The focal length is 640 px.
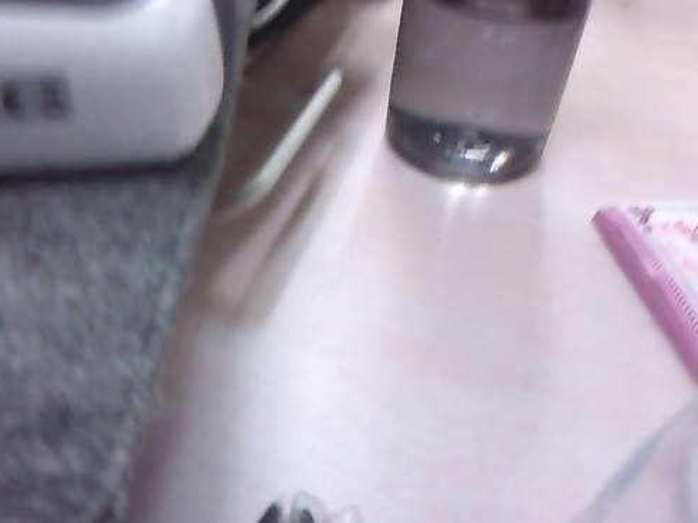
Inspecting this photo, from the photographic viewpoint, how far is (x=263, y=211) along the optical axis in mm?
244

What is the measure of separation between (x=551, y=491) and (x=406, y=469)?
3.8cm

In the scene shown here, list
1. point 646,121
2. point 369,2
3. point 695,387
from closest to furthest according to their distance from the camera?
point 695,387
point 646,121
point 369,2

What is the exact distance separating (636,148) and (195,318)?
216mm

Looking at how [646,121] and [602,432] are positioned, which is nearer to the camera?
[602,432]

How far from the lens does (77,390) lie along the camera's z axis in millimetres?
100

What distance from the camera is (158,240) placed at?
129 millimetres

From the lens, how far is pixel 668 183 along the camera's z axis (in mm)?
279

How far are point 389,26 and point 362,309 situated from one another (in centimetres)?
22.9

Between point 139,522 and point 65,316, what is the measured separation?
0.069 m

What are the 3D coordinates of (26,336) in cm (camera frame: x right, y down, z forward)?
(-5.2, 1.2, 10.5)

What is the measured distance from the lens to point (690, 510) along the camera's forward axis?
17.1 centimetres

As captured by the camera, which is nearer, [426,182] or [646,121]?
[426,182]

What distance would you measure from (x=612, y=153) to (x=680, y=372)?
0.125 m

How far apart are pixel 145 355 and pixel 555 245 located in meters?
0.175

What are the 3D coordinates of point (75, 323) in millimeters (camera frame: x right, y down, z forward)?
(-46, 11, 109)

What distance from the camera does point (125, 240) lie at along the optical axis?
0.414 ft

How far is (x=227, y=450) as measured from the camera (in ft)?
0.556

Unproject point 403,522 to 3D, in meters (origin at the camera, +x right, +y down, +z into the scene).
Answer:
(0.014, 0.065, 0.159)

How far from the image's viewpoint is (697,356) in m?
0.200

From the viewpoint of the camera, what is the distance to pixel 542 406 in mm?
188

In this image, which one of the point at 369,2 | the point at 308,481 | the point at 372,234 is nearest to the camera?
the point at 308,481

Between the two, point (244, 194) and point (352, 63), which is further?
point (352, 63)
